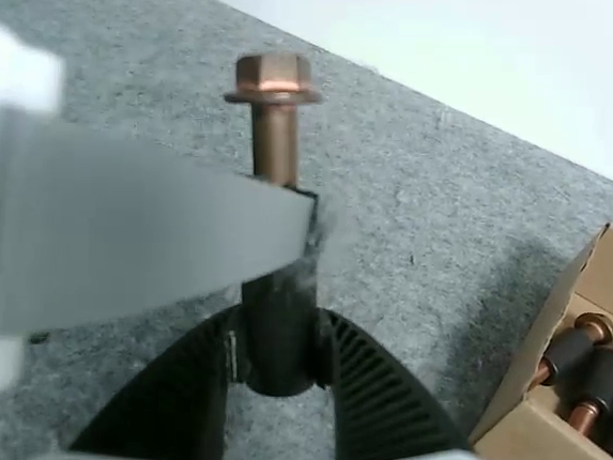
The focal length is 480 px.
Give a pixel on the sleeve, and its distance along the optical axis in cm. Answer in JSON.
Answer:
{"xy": [274, 309], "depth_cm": 11.1}

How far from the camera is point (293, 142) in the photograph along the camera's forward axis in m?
0.114

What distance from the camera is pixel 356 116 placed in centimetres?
41.3

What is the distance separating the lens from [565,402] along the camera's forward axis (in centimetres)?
23.7

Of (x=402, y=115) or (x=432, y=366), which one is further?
(x=402, y=115)

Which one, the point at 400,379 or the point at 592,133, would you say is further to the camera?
the point at 592,133

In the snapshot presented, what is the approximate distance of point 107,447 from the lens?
0.244ft

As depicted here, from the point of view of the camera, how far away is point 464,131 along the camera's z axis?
0.434m

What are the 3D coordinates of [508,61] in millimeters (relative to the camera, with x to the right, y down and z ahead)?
(172, -143, 410)

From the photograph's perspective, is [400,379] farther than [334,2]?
No

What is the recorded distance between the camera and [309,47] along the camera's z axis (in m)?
0.485

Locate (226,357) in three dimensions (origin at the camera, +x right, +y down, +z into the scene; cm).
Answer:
(-1.7, 2.8, 10.5)

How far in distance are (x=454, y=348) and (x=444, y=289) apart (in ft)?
0.132

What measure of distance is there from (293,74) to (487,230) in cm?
25.8

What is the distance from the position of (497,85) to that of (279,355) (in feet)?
1.274

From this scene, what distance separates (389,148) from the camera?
15.10 inches

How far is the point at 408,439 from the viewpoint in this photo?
0.266 feet

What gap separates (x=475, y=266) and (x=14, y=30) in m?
0.406
